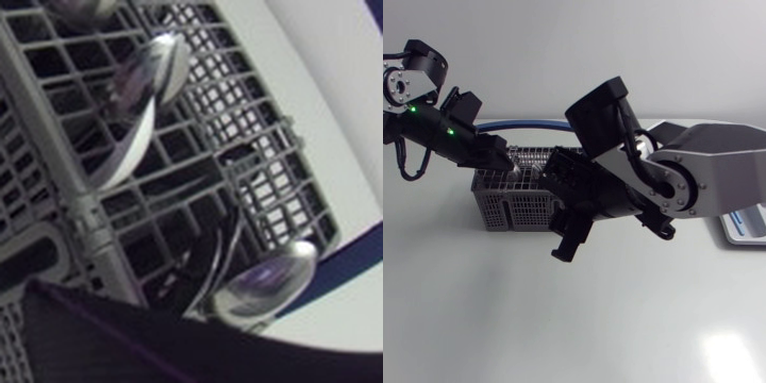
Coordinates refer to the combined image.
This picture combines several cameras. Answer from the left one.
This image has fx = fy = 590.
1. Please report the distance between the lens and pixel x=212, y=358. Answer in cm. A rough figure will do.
approximately 8 cm
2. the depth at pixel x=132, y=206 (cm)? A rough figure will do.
approximately 20 cm
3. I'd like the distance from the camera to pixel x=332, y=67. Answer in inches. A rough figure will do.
approximately 26 in
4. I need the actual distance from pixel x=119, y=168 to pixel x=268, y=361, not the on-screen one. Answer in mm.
approximately 106 mm
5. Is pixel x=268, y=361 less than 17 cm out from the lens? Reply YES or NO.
YES
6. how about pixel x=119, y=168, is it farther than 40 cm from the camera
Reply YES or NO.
NO
